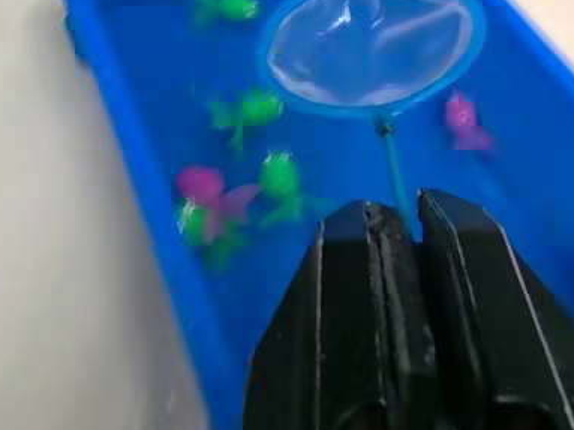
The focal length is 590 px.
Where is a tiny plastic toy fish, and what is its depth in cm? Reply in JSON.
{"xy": [281, 185], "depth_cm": 27.2}
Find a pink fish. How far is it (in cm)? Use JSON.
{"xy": [471, 137], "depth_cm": 31.2}
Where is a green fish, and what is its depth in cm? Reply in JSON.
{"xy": [237, 8], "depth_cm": 34.4}
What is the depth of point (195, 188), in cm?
26.6
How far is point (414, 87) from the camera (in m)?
0.180
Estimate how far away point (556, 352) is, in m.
0.061
